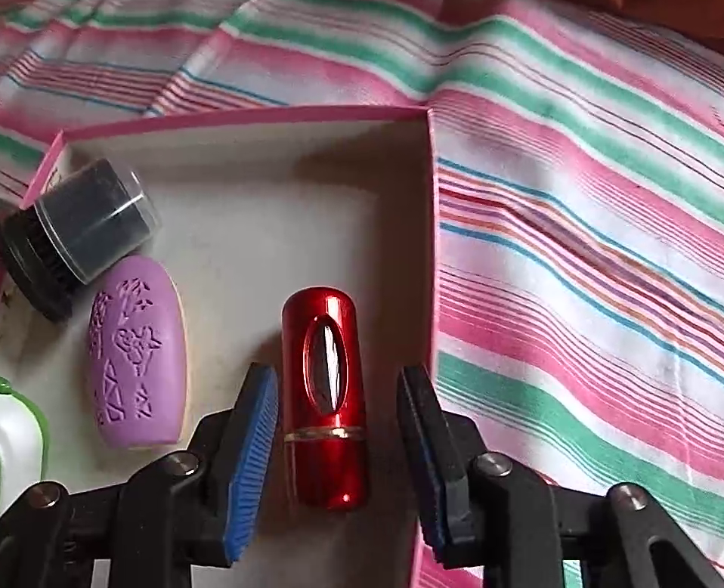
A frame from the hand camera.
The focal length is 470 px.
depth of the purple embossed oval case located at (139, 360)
0.141 metres
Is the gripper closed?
No, its jaws are open.
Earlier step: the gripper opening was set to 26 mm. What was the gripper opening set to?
26 mm
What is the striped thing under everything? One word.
Fabric
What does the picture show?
An open black gripper is poised around a shiny red cylinder in a shallow pink-edged tray, with a purple embossed oval item and other small objects nearby, on striped fabric.
